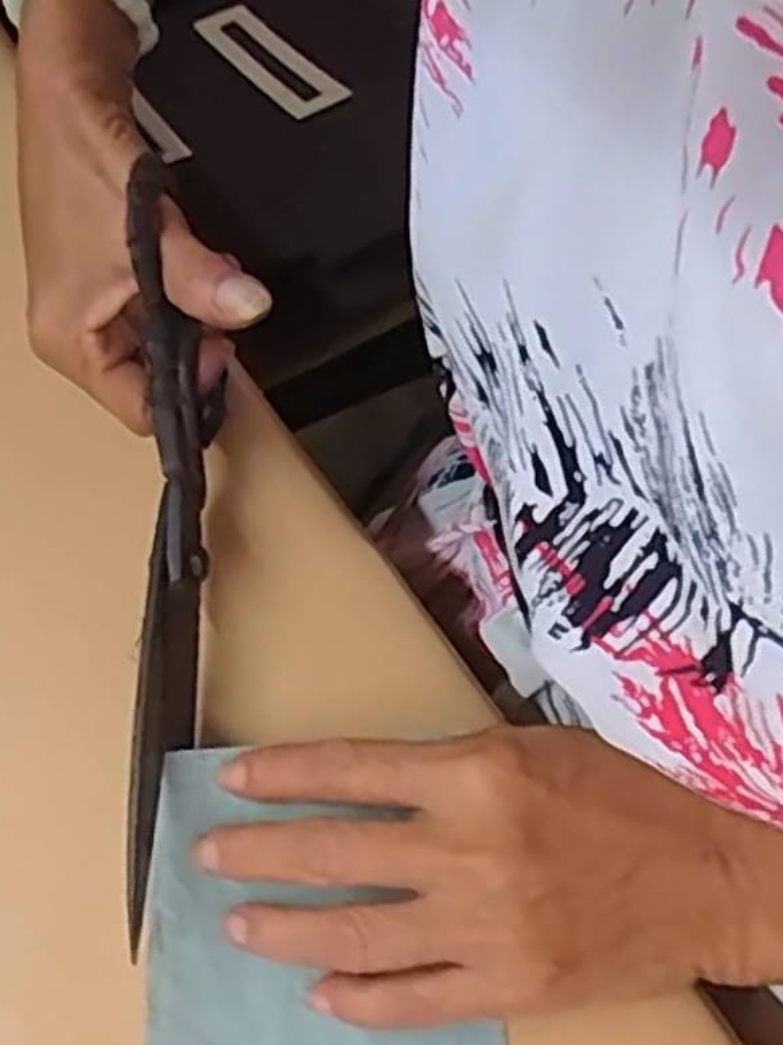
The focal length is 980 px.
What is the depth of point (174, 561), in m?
0.283
